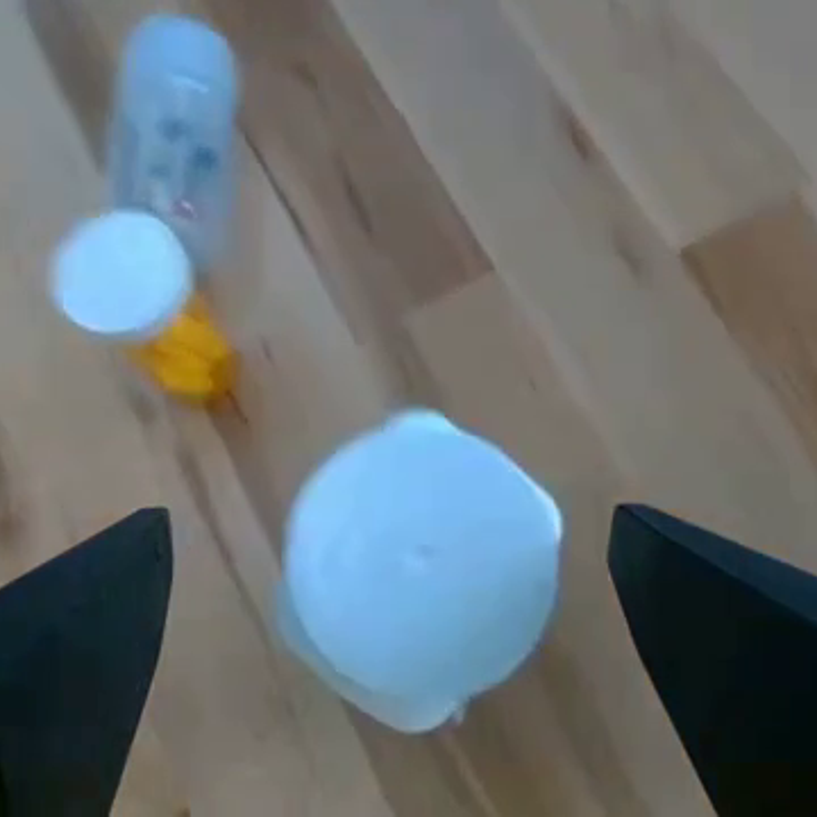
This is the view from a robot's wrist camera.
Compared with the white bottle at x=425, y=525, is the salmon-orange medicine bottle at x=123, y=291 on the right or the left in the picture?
left
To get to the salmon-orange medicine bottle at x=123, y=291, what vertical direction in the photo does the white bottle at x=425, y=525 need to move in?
up
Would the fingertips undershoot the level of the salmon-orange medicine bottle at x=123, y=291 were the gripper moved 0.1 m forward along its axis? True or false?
false
